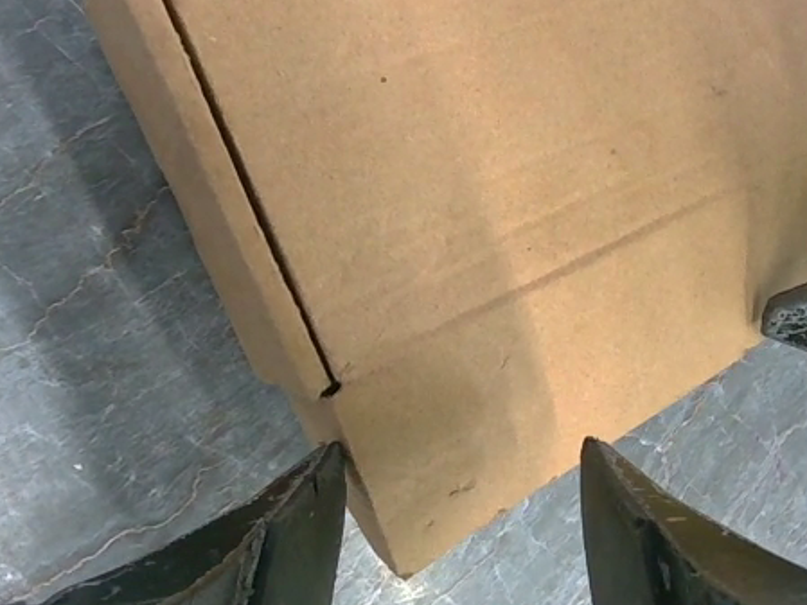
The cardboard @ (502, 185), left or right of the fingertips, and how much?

0.9 centimeters right

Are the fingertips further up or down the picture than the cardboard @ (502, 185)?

down

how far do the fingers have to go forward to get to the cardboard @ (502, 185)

4.8 centimeters

